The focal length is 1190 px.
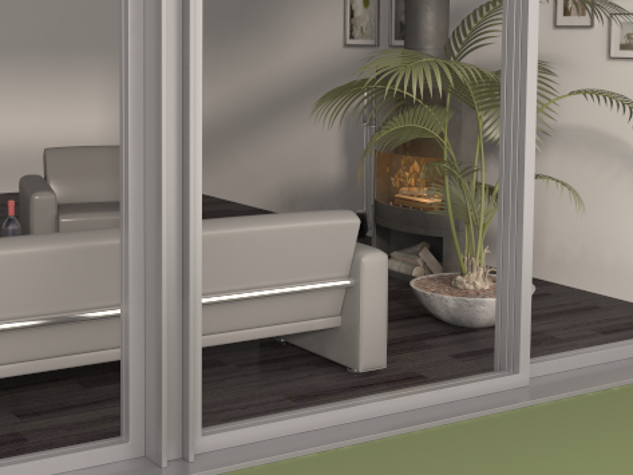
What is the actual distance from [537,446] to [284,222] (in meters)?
1.28

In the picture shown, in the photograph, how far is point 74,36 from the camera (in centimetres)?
1061

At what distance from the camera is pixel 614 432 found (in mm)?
4404

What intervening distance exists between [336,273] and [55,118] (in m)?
6.30

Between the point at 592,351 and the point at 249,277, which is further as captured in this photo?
the point at 592,351

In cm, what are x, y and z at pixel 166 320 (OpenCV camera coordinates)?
(-48, 27, 386)

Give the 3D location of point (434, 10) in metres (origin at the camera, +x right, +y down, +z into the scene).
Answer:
(0.68, -1.31, 6.77)

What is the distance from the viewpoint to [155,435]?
13.0 feet

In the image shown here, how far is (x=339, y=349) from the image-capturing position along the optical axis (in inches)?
202

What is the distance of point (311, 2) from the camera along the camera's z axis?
29.0 feet

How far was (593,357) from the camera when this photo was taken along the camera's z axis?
5.19 metres

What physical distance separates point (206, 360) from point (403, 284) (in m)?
1.91

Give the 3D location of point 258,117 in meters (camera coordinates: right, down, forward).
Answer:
(-0.47, -0.98, 9.64)

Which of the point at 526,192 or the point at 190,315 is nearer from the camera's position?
the point at 190,315

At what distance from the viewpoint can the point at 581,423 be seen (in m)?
4.50

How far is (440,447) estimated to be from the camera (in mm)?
4228

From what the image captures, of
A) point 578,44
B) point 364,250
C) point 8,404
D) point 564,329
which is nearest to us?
point 8,404

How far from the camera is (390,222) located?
7048 millimetres

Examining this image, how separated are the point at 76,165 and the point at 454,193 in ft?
8.57

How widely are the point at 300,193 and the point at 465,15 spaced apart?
7.69ft

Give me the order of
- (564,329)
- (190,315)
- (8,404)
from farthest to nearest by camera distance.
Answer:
(564,329) → (8,404) → (190,315)

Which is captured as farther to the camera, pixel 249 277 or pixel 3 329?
pixel 249 277

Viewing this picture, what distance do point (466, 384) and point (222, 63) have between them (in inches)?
233
